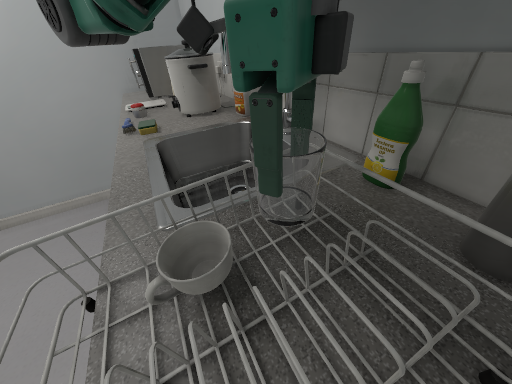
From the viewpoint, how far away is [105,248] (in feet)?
1.16

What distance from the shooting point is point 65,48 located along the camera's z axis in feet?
4.85

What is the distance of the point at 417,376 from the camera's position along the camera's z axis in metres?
0.18

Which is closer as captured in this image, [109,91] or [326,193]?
[326,193]

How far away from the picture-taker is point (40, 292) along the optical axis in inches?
51.40

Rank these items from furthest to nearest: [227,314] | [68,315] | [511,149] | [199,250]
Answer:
[68,315] > [511,149] > [199,250] > [227,314]

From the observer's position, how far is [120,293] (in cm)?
28.5

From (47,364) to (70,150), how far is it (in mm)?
2141

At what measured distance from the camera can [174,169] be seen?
2.705 ft

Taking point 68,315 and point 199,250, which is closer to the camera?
point 199,250

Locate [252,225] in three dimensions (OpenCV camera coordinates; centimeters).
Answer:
(-0.6, 6.0, 37.3)

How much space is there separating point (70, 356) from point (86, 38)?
1.41m

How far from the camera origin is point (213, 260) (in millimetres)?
292

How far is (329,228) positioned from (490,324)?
0.630 feet

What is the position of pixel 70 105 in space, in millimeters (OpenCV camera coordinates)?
(-1463, -682, 1638)

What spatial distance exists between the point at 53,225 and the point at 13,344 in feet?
3.42

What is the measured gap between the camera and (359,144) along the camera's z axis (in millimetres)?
555

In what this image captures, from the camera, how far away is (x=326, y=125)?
0.64 meters

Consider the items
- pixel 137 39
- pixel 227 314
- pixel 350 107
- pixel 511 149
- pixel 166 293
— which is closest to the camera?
pixel 227 314

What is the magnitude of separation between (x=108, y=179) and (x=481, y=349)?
2481 mm

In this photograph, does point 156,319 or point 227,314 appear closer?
point 227,314

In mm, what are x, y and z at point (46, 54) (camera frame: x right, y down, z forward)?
(-1464, -961, 1452)

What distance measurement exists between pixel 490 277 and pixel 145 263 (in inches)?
18.28
